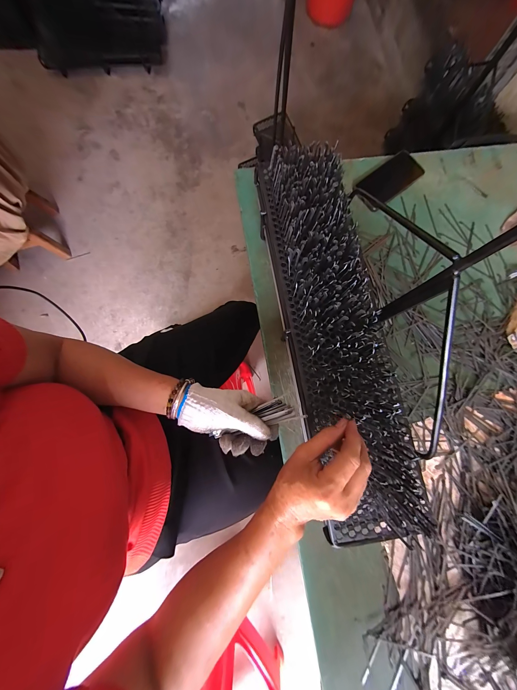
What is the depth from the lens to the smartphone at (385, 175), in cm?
49.9
